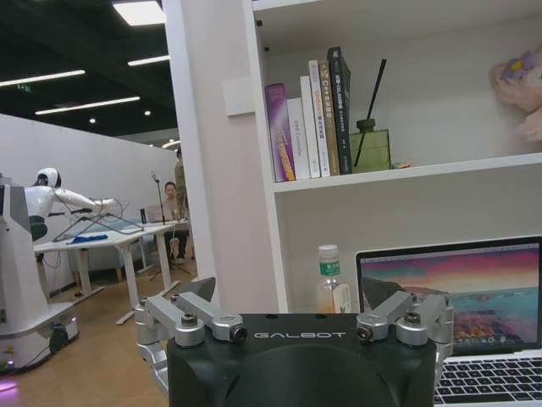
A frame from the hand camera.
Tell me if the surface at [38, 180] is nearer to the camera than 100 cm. no
